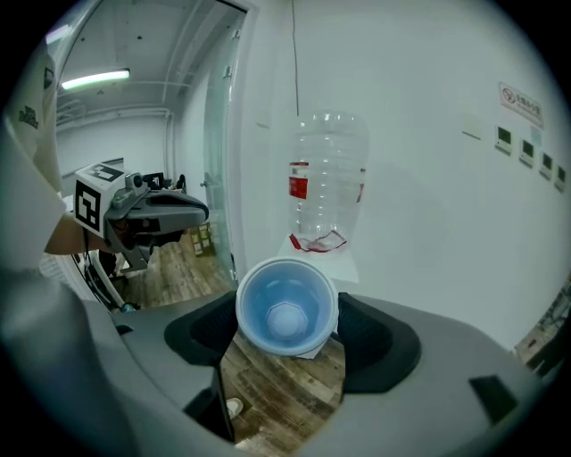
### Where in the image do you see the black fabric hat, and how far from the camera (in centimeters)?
Not in this picture.

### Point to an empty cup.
(286, 307)

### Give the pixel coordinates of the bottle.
(326, 174)

